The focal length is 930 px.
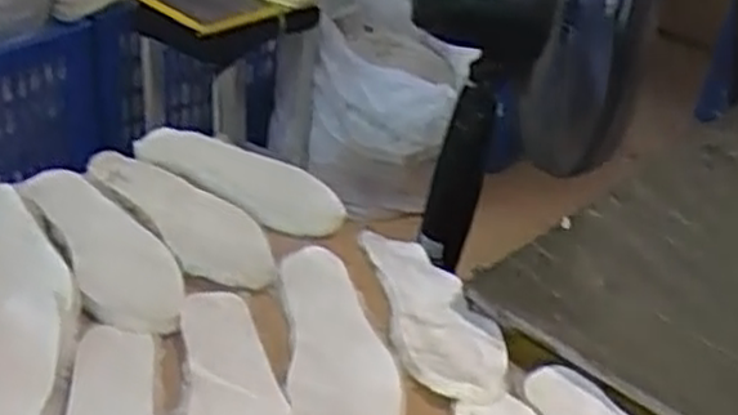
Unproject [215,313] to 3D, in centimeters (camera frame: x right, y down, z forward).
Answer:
(-14.1, 9.8, 85.6)

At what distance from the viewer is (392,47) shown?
2154 mm

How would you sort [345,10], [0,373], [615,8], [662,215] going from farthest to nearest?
[345,10], [662,215], [615,8], [0,373]

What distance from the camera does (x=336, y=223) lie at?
3.201ft

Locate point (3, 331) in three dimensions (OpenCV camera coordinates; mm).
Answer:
(-307, 104, 779)

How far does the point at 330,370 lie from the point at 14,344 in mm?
263

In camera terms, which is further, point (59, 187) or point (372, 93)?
point (372, 93)

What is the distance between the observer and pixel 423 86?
1.933 meters

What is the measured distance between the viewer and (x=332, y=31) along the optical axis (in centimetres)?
197.4

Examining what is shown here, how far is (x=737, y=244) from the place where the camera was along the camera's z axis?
102.5cm

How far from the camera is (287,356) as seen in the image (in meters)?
0.799

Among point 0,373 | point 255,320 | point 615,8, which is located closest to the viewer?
point 0,373

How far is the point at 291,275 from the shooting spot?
0.905 m

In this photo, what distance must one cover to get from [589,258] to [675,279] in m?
0.107

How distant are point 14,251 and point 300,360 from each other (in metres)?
0.293

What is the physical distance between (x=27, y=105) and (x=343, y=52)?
2.062 ft

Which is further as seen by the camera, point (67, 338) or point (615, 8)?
point (615, 8)

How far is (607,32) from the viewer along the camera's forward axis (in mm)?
957

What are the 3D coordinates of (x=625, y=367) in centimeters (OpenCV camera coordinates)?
(22.3, 13.9, 80.7)

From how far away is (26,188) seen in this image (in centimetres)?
95.3

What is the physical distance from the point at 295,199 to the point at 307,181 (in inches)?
1.49

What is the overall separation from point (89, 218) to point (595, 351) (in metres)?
0.508

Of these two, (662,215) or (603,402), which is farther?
(662,215)
